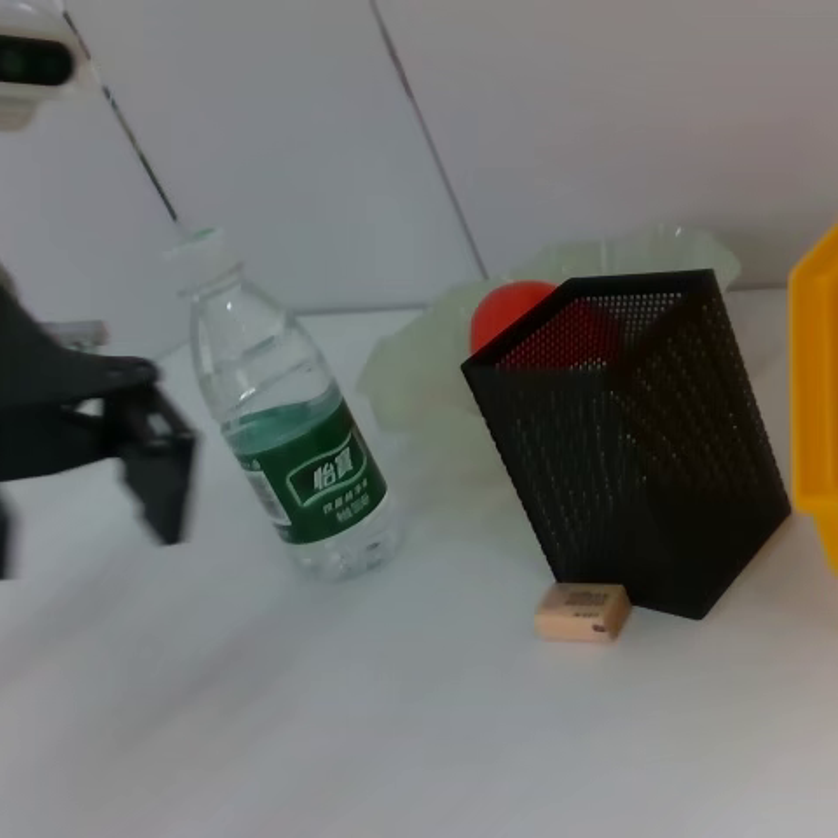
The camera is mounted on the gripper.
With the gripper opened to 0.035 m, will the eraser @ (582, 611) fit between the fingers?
yes

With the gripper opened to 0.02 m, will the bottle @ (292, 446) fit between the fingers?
no

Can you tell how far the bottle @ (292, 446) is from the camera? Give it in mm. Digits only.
485

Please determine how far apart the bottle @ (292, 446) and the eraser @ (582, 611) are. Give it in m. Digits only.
0.159

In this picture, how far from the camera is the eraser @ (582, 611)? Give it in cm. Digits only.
40.3

